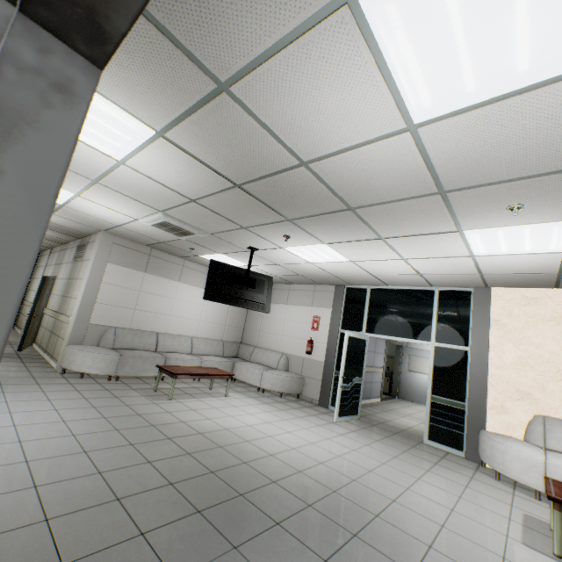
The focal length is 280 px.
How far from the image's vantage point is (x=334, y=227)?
4.13 m

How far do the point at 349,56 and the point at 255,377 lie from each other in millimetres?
7544

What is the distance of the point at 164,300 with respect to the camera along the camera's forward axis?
7.89m

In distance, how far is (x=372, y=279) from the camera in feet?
22.0

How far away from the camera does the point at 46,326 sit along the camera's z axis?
808cm

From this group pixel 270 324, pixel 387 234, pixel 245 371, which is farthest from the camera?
pixel 270 324

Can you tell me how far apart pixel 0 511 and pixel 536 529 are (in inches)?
207

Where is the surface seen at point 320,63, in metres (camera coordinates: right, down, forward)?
(0.25, -1.34, 1.73)

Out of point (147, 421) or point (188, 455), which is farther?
point (147, 421)

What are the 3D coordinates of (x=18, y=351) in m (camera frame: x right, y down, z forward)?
(-6.90, 1.85, 7.37)

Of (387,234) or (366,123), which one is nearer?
(366,123)

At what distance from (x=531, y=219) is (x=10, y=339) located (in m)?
12.9

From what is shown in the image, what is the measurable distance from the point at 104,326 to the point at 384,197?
22.4 feet

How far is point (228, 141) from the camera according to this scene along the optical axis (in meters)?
2.62

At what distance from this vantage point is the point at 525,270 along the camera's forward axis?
4.42 m

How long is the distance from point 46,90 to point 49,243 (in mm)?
12017

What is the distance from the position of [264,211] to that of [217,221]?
1.13 meters

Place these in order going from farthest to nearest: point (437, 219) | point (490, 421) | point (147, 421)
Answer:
point (490, 421)
point (147, 421)
point (437, 219)

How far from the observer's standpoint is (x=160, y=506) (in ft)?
8.05

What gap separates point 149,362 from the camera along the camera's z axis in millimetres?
6703

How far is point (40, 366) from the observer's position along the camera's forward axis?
6312mm

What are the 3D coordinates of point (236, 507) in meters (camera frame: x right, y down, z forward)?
(-0.42, 2.12, 2.63)

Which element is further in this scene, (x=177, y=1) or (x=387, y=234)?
(x=387, y=234)
